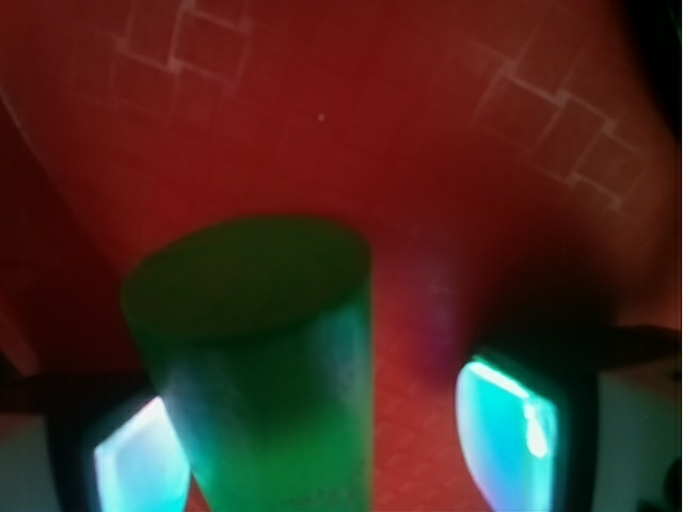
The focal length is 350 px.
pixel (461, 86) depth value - 48mm
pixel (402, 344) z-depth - 66mm
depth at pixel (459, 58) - 47mm
